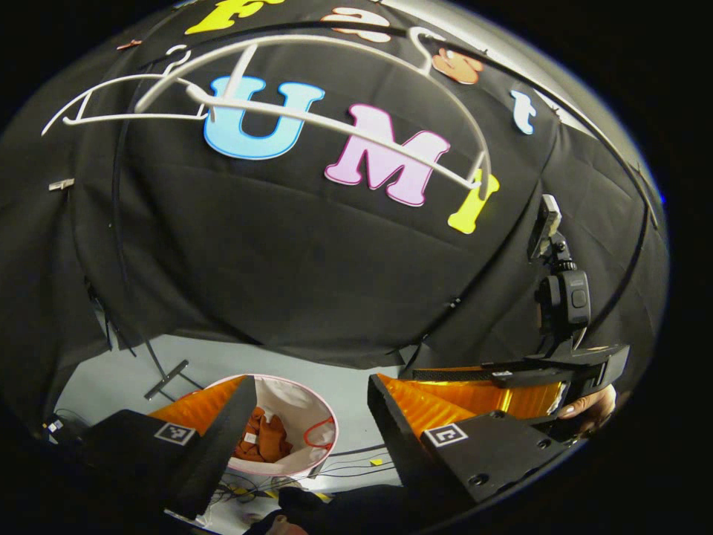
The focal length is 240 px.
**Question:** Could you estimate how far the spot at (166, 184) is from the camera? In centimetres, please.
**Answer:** Around 50.5 cm

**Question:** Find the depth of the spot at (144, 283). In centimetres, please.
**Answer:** Around 67.1 cm

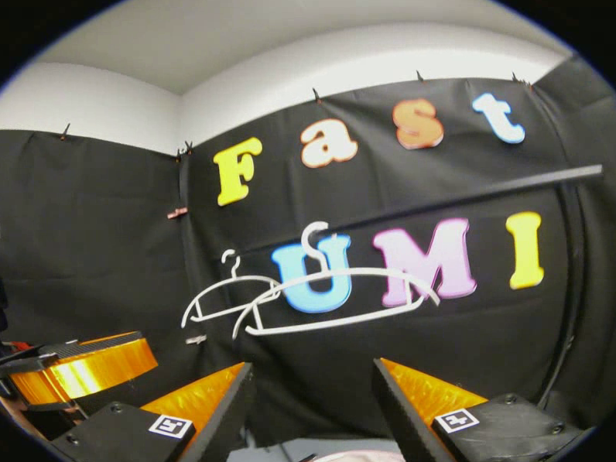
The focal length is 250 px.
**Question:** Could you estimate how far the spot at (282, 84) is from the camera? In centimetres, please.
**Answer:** Around 146.4 cm

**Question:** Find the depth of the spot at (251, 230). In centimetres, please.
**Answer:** Around 102.4 cm

